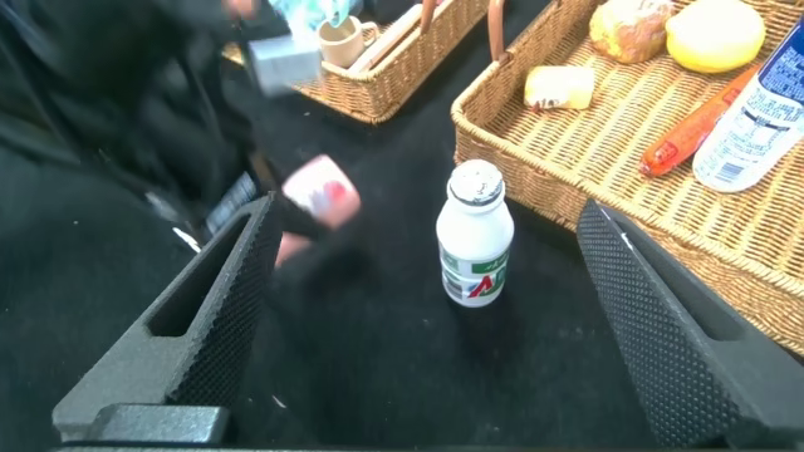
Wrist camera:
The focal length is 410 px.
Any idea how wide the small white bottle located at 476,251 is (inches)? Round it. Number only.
2
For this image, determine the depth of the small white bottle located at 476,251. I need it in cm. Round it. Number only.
26
